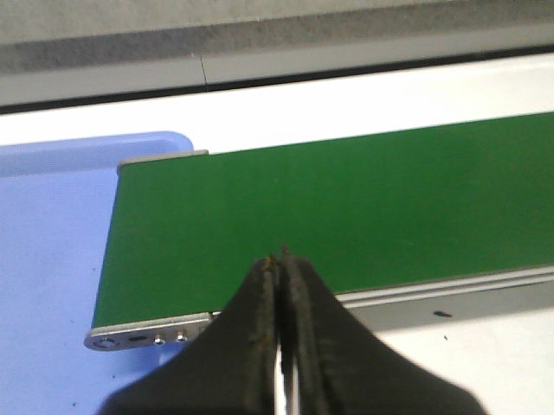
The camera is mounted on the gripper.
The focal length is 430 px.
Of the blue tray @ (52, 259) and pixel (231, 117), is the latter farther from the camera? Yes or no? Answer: yes
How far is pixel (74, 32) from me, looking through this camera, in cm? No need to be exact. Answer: 44 centimetres.
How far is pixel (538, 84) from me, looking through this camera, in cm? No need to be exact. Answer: 49 centimetres from the camera.
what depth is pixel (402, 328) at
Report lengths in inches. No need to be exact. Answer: Roughly 13 inches.
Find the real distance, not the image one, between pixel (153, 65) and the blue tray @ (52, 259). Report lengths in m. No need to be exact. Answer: About 0.23 metres apart.
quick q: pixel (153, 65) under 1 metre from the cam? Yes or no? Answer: yes
